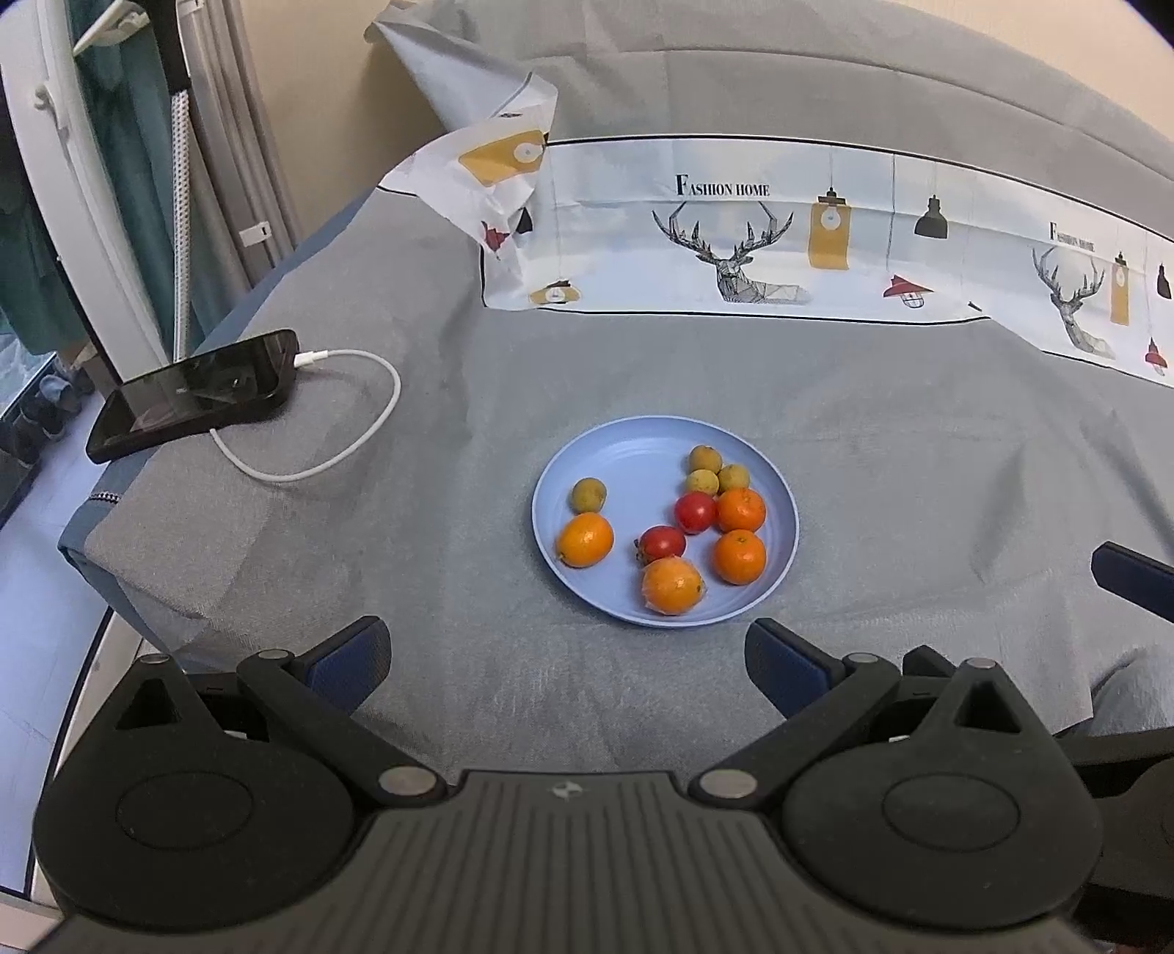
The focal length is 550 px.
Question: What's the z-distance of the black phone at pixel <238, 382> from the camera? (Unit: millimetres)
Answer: It's about 279 mm away.

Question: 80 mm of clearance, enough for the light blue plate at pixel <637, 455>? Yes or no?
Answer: no

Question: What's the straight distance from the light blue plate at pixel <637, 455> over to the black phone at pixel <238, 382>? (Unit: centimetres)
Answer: Around 30.3 cm, point to point.

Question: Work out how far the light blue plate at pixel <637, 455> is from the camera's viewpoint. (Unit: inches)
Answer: Maybe 17.4 in.

